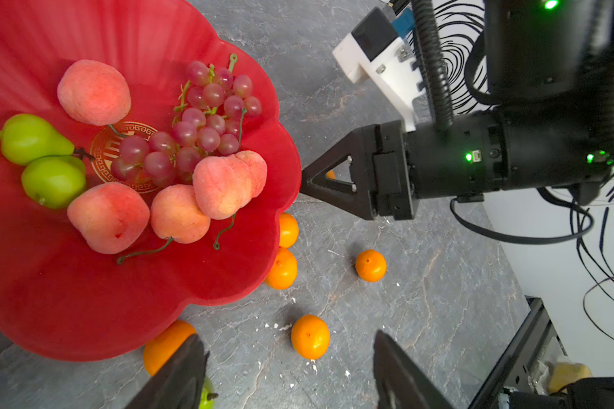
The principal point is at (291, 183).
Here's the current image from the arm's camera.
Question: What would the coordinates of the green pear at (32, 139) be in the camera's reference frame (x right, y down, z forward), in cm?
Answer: -15.5, -2.8, 16.3

